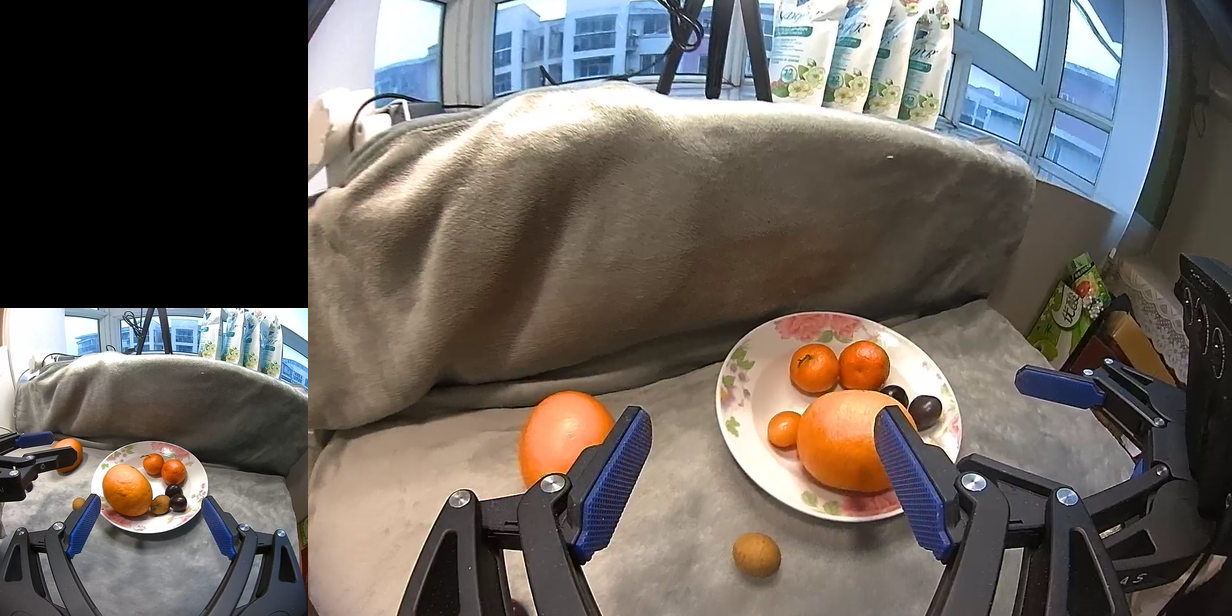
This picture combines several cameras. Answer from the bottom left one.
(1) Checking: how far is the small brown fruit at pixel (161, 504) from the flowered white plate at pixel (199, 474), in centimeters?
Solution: approx. 8.2 centimeters
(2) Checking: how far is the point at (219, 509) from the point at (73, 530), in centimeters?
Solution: approx. 9.5 centimeters
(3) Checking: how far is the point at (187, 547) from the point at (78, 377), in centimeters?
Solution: approx. 34.3 centimeters
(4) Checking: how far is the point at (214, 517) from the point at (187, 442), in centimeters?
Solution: approx. 19.2 centimeters
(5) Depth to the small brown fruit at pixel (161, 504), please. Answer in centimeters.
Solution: approx. 18.9 centimeters
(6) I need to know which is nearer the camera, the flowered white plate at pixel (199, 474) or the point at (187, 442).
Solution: the flowered white plate at pixel (199, 474)
